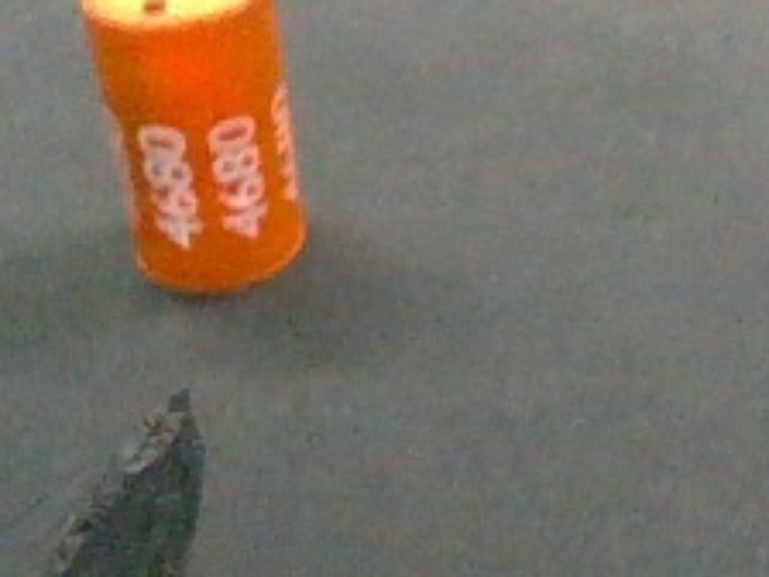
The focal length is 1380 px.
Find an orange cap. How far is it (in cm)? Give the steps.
Pixel: (197, 121)
Edge pixels: (113, 132), (289, 102)
Size in the image = √((289 − 113)² + (132 − 102)²) = 179 px
True size ≈ 4.3 cm
Distance = focal length × true size / size in the image = 1380 × 4.3 / 179 = 33.2 cm
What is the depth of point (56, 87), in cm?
45.7
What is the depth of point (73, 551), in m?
0.082
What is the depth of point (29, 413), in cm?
32.3
